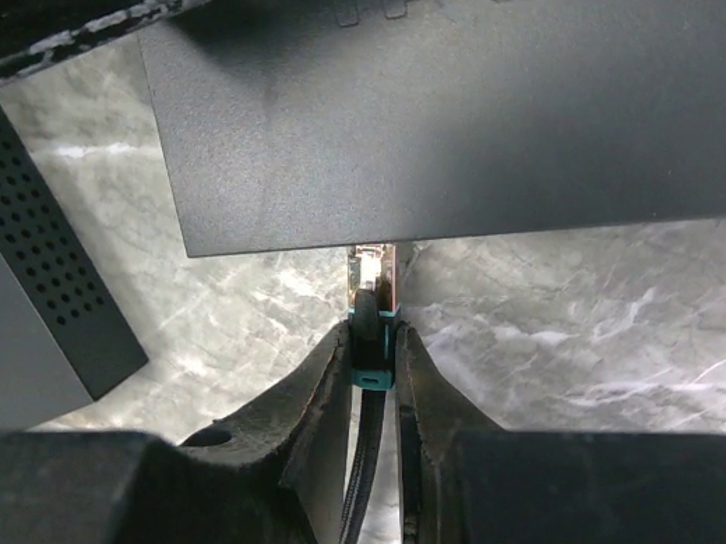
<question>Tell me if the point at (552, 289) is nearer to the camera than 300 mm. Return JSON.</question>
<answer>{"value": true}</answer>
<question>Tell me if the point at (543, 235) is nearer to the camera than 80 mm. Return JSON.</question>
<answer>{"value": false}</answer>
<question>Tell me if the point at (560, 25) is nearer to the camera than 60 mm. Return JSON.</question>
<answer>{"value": false}</answer>
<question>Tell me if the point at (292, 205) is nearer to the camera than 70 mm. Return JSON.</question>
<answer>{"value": false}</answer>
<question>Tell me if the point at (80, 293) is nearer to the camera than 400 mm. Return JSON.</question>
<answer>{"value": true}</answer>
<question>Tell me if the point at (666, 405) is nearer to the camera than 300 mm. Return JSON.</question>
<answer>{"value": true}</answer>
